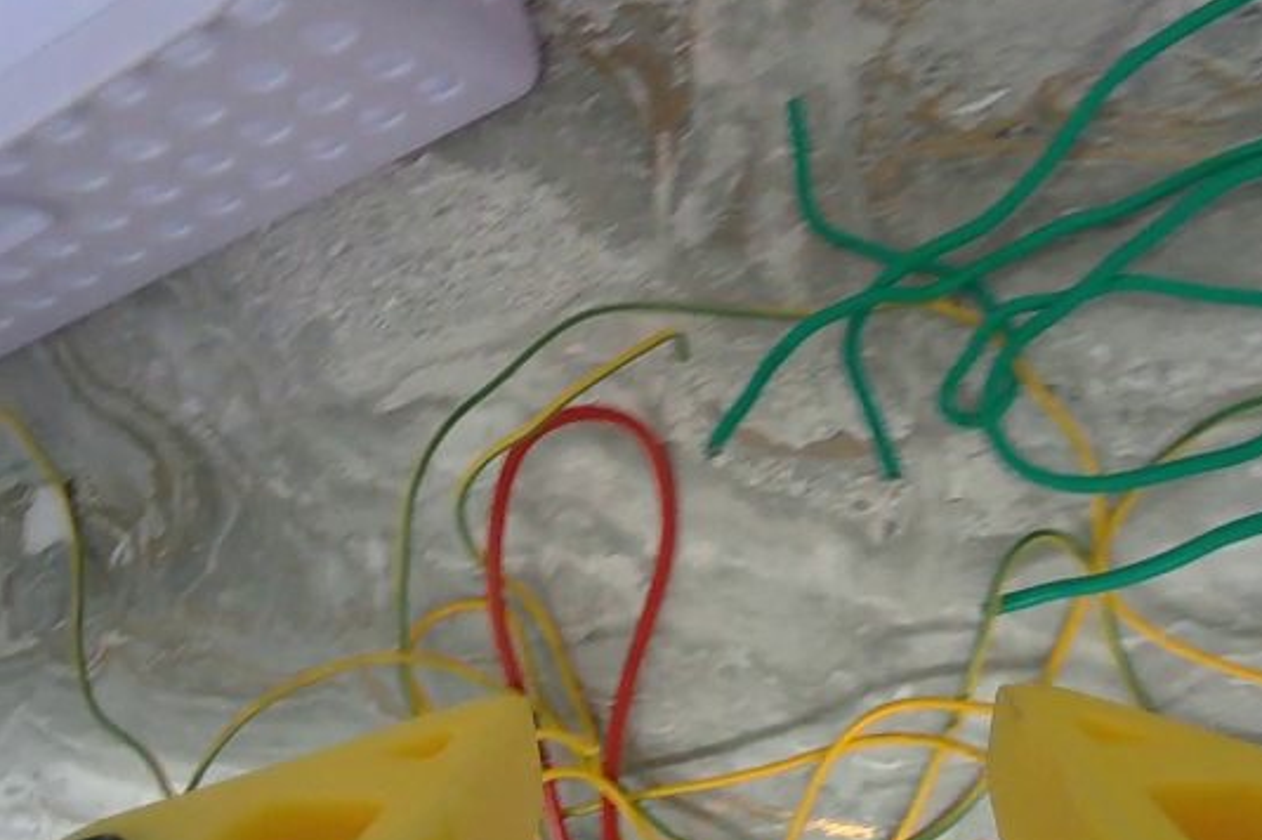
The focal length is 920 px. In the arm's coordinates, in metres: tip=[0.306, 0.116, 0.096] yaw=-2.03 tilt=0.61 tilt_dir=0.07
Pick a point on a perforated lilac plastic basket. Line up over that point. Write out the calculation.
Perforated lilac plastic basket: pixel (175, 24)
Where the gripper would land: (907, 605)
Gap right in the picture ≈ -0.080 m
Gap up in the picture ≈ 0.087 m
Picture right, in the arm's axes = (cos(yaw), sin(yaw)) = (cos(-2.03), sin(-2.03)) = (-0.443, -0.896)
Picture up, in the arm's axes = (-sin(yaw), cos(yaw)) = (0.896, -0.443)
Move = gap right × picture right + gap up × picture up = -0.080 × (-0.443, -0.896) + 0.087 × (0.896, -0.443) = (0.113, 0.033) m
New position = tip + move = (0.306, 0.116) + (0.113, 0.033) = (0.419, 0.149) m
Distance to move = √(0.113² + 0.033²) = 0.118 m
Already lined up (within 0.02 m)? 0.118 ≥ 0.02, so no
